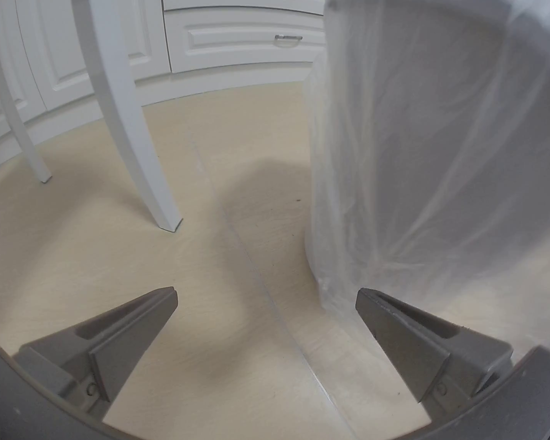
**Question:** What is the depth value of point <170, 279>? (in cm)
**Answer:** 20.7 cm.

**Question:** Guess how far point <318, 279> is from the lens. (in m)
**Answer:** 0.222 m.

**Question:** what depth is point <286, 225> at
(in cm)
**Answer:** 26.7 cm.

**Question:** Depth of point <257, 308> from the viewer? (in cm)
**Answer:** 20.1 cm.

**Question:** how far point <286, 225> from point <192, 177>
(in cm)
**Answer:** 17.5 cm.

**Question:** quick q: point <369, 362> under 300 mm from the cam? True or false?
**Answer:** True.

